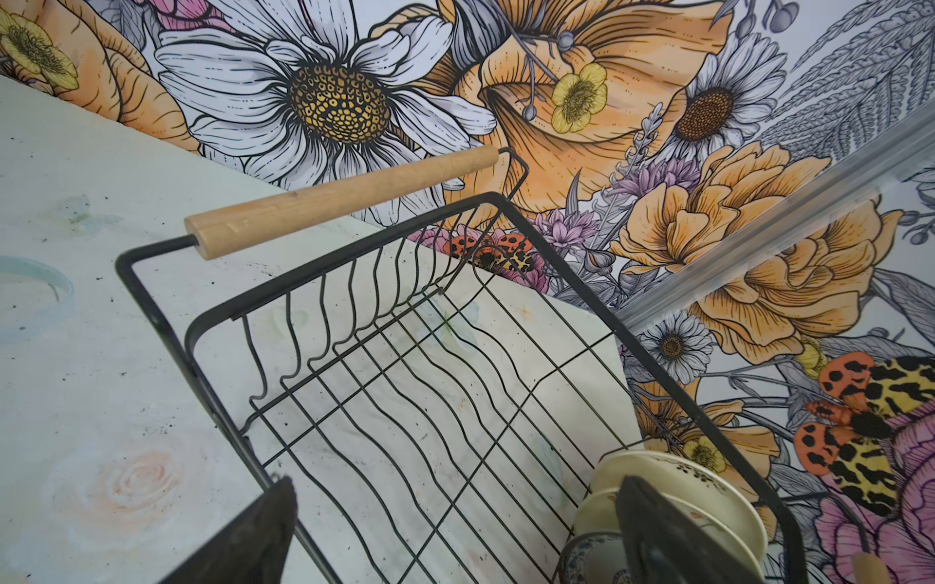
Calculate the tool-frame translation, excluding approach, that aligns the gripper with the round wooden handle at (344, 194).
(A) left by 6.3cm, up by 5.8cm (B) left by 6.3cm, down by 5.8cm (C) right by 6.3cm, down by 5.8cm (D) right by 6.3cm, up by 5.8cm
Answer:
(A) left by 6.3cm, up by 5.8cm
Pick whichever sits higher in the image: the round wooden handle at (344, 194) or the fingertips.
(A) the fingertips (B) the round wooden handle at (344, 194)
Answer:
(B) the round wooden handle at (344, 194)
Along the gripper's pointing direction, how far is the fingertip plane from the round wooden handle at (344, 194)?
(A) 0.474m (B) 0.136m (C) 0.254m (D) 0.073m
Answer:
(B) 0.136m
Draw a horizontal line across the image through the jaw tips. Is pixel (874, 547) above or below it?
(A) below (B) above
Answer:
(A) below
